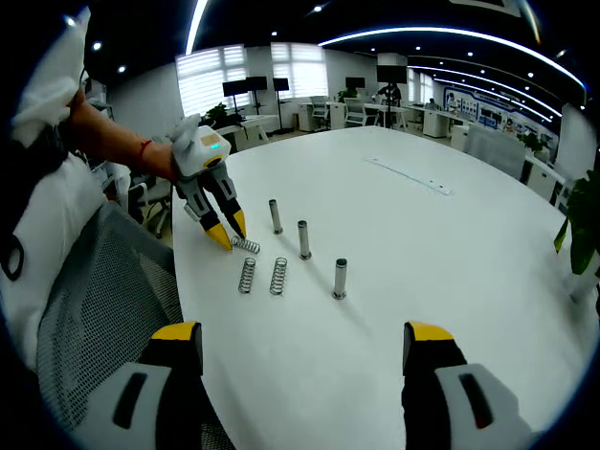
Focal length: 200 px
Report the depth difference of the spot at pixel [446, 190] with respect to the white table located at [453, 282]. 8.1 inches
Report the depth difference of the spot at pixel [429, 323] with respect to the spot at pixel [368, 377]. 1.3 inches
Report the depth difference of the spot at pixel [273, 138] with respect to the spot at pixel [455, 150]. 143.0 inches
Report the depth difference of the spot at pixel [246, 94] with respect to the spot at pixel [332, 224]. 139.3 inches
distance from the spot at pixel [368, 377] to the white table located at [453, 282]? 6.9 inches
